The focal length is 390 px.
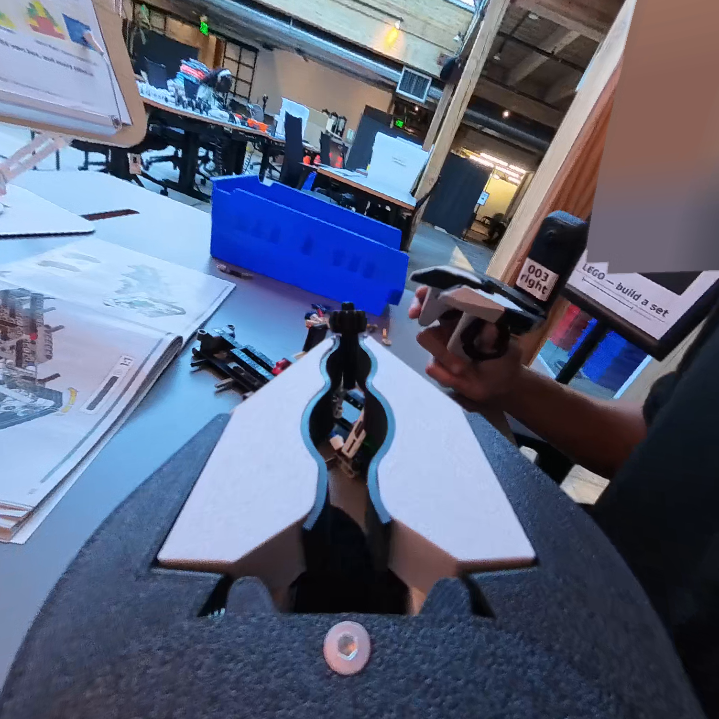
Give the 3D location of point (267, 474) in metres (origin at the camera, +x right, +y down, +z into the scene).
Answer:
(-0.019, 0.024, 0.078)

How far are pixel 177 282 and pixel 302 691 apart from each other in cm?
46.7

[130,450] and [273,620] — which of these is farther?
[130,450]

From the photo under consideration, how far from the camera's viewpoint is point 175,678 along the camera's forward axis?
0.04 meters

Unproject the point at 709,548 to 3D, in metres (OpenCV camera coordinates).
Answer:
(0.205, 0.111, 0.224)

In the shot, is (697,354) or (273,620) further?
(697,354)

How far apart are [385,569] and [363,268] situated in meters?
0.42

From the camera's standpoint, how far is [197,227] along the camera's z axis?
0.66m

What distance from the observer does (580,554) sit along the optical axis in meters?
0.06

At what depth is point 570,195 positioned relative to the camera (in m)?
0.82

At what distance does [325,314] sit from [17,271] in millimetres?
316

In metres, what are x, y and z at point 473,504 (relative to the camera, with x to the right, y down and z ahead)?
(0.022, 0.028, 0.073)

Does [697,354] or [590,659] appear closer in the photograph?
[590,659]

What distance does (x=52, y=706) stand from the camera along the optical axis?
45 mm

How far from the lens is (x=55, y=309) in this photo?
28.2 cm

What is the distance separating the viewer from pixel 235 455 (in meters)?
0.08

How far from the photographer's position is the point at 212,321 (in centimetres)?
40.0

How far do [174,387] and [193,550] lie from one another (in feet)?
0.84

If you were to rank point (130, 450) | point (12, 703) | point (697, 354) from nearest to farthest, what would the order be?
point (12, 703), point (130, 450), point (697, 354)

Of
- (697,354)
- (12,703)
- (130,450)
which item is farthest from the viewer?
(697,354)

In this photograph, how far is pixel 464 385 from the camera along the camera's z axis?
39.9cm

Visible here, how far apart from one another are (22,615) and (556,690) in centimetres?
19.6

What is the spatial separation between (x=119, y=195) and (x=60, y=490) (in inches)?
24.94
